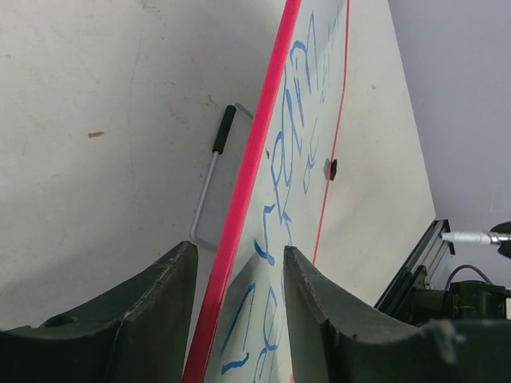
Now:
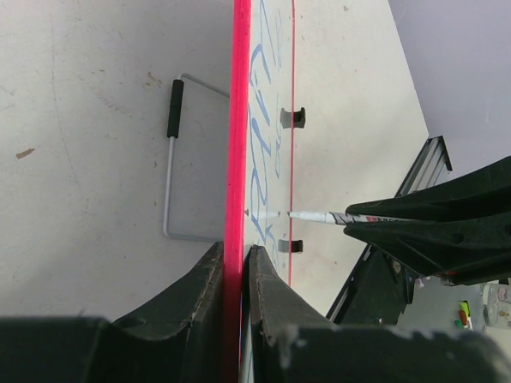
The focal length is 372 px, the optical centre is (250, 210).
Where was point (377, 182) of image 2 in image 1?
[390, 250]
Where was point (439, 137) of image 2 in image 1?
[444, 220]
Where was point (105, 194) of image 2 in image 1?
[154, 190]
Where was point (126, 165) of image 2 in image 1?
[176, 169]
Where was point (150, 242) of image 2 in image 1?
hidden
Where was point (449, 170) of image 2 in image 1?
[452, 254]
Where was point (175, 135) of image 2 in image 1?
[219, 151]
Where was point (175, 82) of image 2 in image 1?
[228, 107]
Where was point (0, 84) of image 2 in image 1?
[90, 71]
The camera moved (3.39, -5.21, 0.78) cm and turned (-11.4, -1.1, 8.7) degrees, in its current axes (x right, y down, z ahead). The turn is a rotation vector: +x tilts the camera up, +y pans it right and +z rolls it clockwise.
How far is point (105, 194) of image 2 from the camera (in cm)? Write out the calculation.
Same point in image 1: (154, 190)
Lens distortion: small
Corrected for the turn = (154, 190) rotated by (11.4, 1.1, -8.7) degrees = (151, 129)
Shift in y = 129 − 194 = -65 px
Pixels from centre = 129 − 210 = -81 px
Depth = (focal length × move down − pixels from centre × move ahead) ÷ shift = (372 × (-5.21) − (-81) × 0.78) ÷ (-65) = (-1938.12 − (-63.18)) ÷ (-65) = -1874.94 ÷ (-65) = 28.8 cm
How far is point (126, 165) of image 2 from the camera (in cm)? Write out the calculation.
Same point in image 1: (176, 169)
Lens distortion: small
Corrected for the turn = (176, 169) rotated by (11.4, 1.1, -8.7) degrees = (169, 104)
Shift in y = 104 − 165 = -61 px
Pixels from centre = 104 − 210 = -106 px
Depth = (focal length × move down − pixels from centre × move ahead) ÷ shift = (372 × (-5.21) − (-106) × 0.78) ÷ (-61) = (-1938.12 − (-82.68)) ÷ (-61) = -1855.44 ÷ (-61) = 30.4 cm
